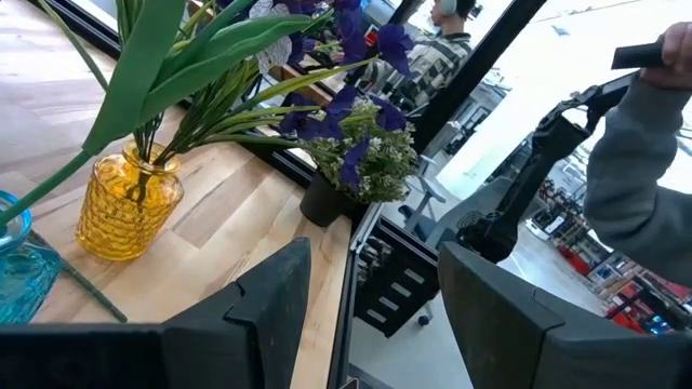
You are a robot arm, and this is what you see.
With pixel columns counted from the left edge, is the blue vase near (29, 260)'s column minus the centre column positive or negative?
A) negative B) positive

A

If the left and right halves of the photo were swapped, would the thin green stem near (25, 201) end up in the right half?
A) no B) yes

B

